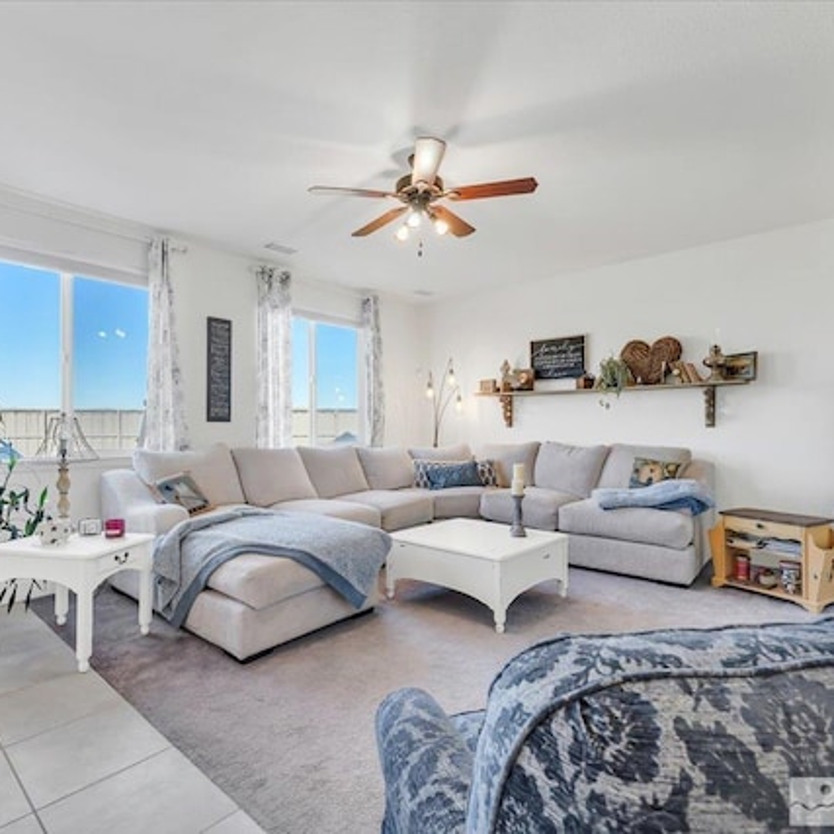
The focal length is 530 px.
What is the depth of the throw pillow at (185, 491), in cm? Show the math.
Edge pixels: (168, 477), (195, 514)
Real size ≈ 31.1 cm
Apparent size = √((195 - 168)² + (514 - 477)²) = 46 px
Depth = focal length × real size / apparent size = 530 × 31.1 / 46 = 358.3 cm
